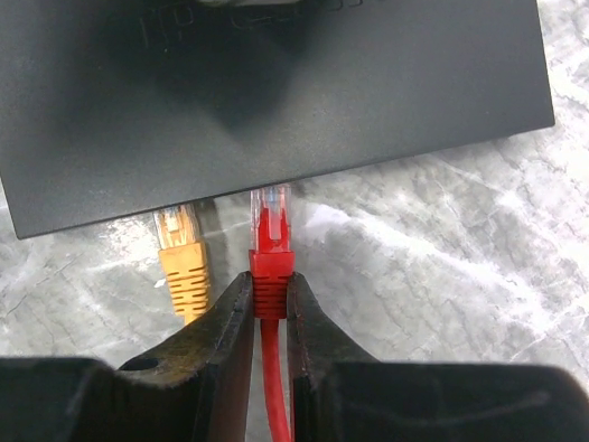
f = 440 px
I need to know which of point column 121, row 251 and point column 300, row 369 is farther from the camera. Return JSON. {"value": "point column 121, row 251"}
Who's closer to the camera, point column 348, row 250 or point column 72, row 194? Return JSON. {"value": "point column 72, row 194"}
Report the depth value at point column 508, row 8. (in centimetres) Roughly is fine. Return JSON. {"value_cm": 13}
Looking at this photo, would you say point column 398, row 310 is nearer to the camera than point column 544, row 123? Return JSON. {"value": false}
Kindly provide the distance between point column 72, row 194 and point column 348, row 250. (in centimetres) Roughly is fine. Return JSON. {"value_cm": 9}
